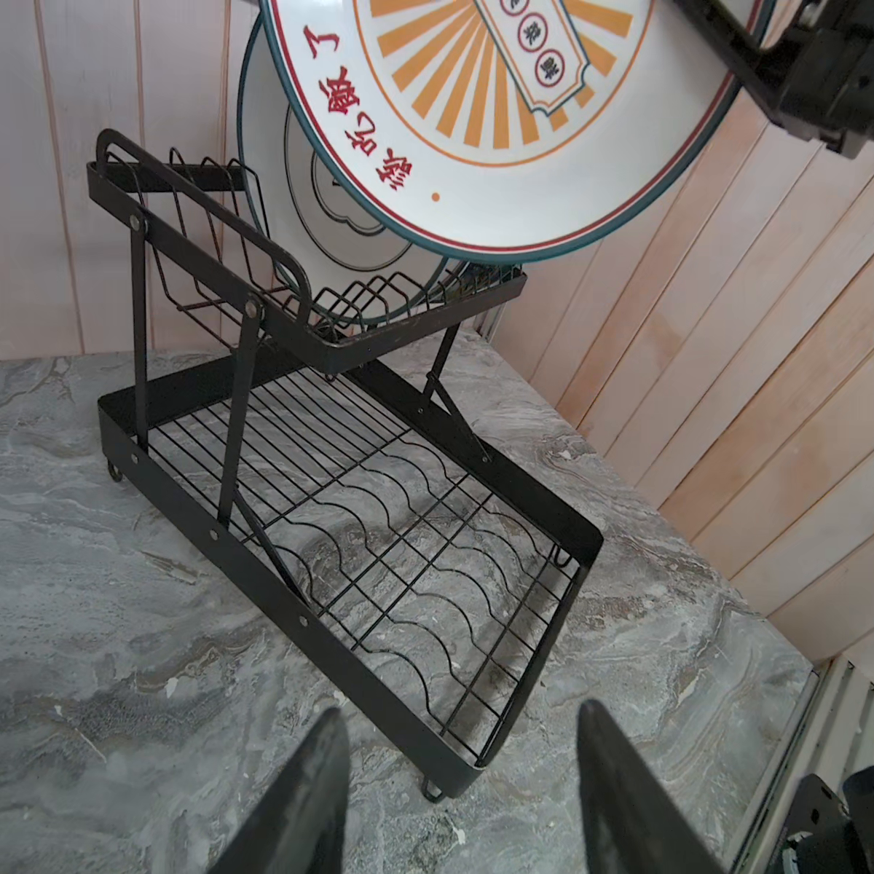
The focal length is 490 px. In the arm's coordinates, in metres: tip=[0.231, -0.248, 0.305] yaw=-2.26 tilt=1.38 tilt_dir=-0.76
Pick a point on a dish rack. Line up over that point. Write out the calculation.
Dish rack: pixel (261, 578)
Where the gripper would land: below the picture
Error right in the picture ≈ -0.071 m
Error up in the picture ≈ 0.187 m
Picture right, in the arm's axes = (cos(yaw), sin(yaw)) = (cos(-2.26), sin(-2.26)) = (-0.636, -0.772)
Picture up, in the arm's axes = (-sin(yaw), cos(yaw)) = (0.772, -0.636)
Move = error right × picture right + error up × picture up = -0.071 × (-0.636, -0.772) + 0.187 × (0.772, -0.636) = (0.190, -0.064) m
New position = tip + move = (0.231, -0.248) + (0.190, -0.064) = (0.421, -0.312) m
Length of the move = √(0.190² + (-0.064)²) = 0.200 m
Already lined up (within 0.02 m)? 0.200 ≥ 0.02, so no
